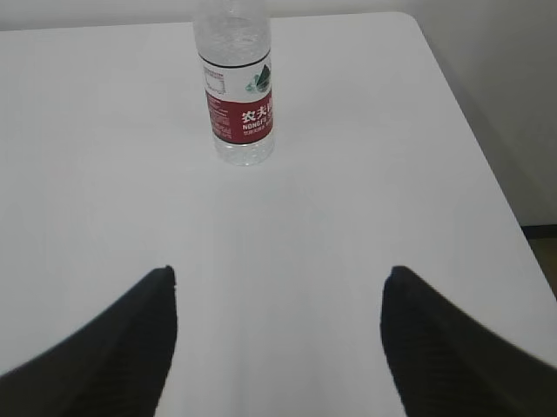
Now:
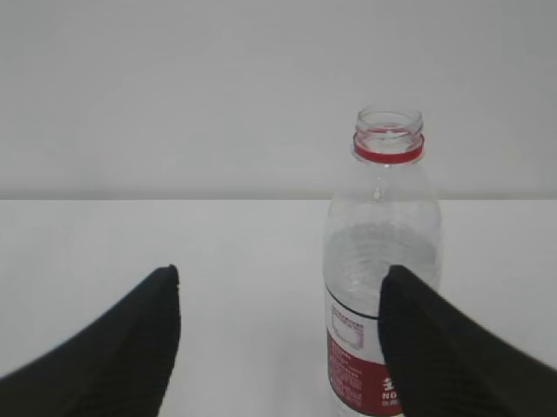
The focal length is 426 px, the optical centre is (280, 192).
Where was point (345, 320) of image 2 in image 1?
[212, 73]
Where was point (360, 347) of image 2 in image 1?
[224, 91]
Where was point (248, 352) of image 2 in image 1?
[156, 128]
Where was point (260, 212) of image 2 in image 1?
[155, 31]
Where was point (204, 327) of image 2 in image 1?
[119, 115]
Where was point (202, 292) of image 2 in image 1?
[113, 93]
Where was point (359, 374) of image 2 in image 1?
[226, 113]
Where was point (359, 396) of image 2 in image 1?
[229, 131]
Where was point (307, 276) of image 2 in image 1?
[198, 77]
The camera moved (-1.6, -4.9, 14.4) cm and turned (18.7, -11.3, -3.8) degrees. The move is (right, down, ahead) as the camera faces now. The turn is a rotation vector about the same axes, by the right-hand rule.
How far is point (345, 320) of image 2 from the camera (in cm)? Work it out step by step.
In image 1: (212, 73)
Lens distortion: small
Corrected for the turn = (212, 73) rotated by (-18.7, 11.3, 3.8) degrees = (301, 215)
Disparity in y = 215 - 320 = -105 px
Pixels from centre = 215 - 192 = 23 px
Depth = (focal length * move down - pixels from centre * move ahead) / disparity = (426 * (-4.9) - 23 * 14.4) / (-105) = (-2087.4 - 331.2) / (-105) = -2418.6 / (-105) = 23.0 cm
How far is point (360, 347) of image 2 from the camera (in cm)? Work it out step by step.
In image 1: (224, 91)
Lens distortion: small
Corrected for the turn = (224, 91) rotated by (-18.7, 11.3, 3.8) degrees = (311, 232)
Disparity in y = 232 - 347 = -115 px
Pixels from centre = 232 - 192 = 40 px
Depth = (focal length * move down - pixels from centre * move ahead) / disparity = (426 * (-4.9) - 40 * 14.4) / (-115) = (-2087.4 - 576) / (-115) = -2663.4 / (-115) = 23.2 cm
